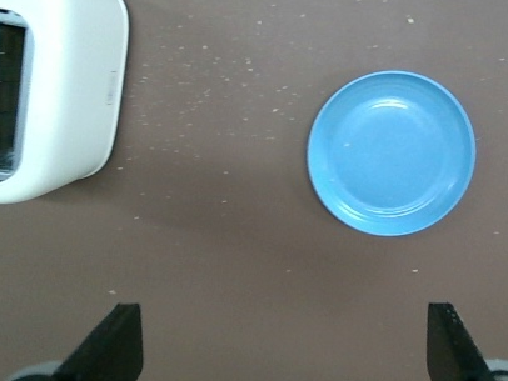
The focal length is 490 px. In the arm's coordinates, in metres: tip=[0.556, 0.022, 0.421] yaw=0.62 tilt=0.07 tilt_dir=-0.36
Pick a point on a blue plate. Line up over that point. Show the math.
Blue plate: at (392, 150)
Where the gripper would land: (296, 131)
Offset right in the picture: about 0.115 m
Offset up in the picture: about -0.024 m
Picture right, in the arm's axes = (cos(yaw), sin(yaw)) = (cos(0.62), sin(0.62)) = (0.814, 0.581)
Picture up, in the arm's axes = (-sin(yaw), cos(yaw)) = (-0.581, 0.814)
Move = offset right * picture right + offset up * picture up = 0.115 * (0.814, 0.581) + (-0.024) * (-0.581, 0.814) = (0.108, 0.047) m
New position = tip + move = (0.556, 0.022) + (0.108, 0.047) = (0.664, 0.069) m
Length of the move = sqrt(0.108^2 + 0.047^2) = 0.118 m
Lined up to begin with (within 0.02 m)? 0.118 >= 0.02, so no
